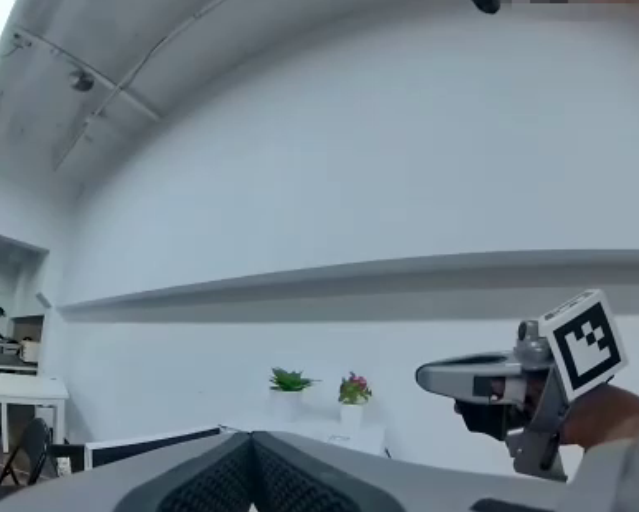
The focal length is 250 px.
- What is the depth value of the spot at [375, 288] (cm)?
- Around 90.4 cm.
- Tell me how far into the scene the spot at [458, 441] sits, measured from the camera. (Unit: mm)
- Roughly 632 mm from the viewpoint.
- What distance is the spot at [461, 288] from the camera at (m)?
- The depth is 0.818 m.
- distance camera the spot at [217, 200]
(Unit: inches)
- Depth: 43.7 in.
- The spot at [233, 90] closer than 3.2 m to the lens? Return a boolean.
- True
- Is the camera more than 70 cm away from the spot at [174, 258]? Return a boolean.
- True
